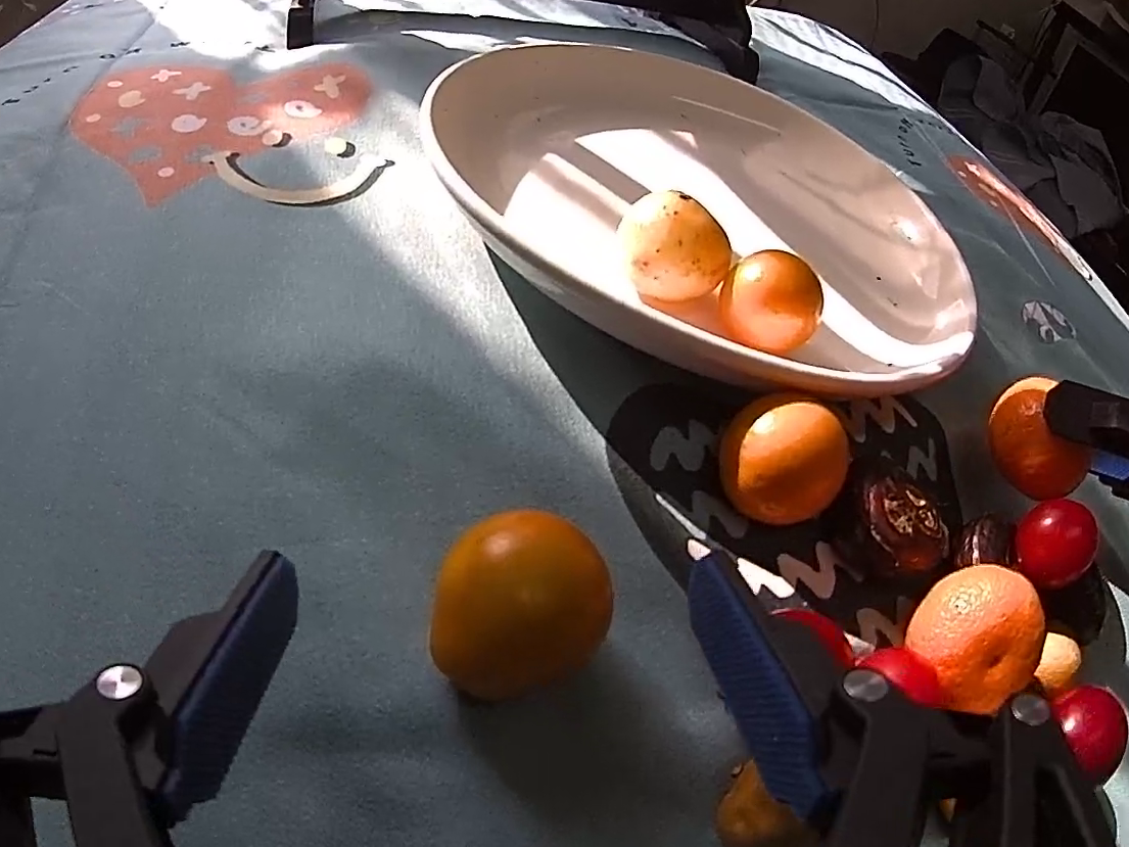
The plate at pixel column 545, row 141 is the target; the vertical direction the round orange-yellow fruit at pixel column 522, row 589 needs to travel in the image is up.
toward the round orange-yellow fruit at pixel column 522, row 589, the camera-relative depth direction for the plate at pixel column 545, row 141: closer
